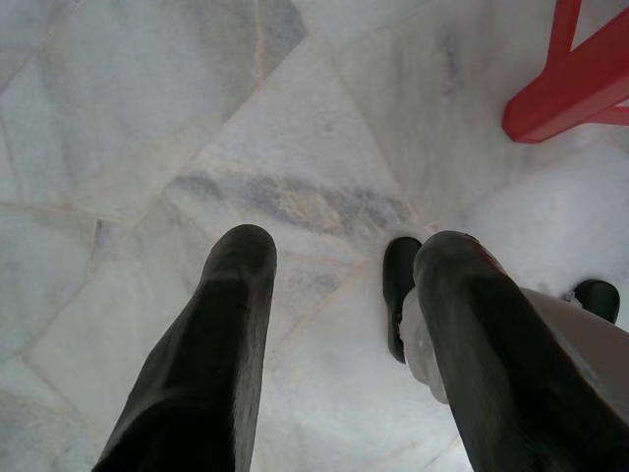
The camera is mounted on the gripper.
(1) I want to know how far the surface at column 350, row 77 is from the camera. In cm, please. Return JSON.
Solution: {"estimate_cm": 61.8}
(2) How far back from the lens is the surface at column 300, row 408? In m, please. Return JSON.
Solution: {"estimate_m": 0.624}
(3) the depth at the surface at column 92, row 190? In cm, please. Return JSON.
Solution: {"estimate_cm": 66.0}
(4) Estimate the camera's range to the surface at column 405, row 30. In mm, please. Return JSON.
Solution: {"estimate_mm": 610}
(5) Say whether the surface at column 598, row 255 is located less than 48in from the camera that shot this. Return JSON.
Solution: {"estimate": true}
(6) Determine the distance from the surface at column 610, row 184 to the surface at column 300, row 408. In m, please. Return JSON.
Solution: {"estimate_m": 0.592}
